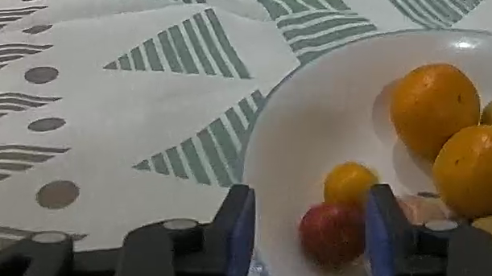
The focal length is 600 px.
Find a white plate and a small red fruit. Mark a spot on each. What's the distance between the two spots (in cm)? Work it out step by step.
White plate: pixel (325, 117), depth ≈ 25.5 cm
Small red fruit: pixel (329, 229), depth ≈ 20.4 cm
Gap in the image plane ≈ 3.5 cm
Depth gap = 25.5 - 20.4 = 5.1 cm
Straight-line distance = sqrt(gap in the image plane^2 + depth gap^2) = sqrt(3.5^2 + 5.1^2) = 6.2 cm
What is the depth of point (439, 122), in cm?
25.0
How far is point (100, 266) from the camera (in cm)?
9.1
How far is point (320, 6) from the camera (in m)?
0.373
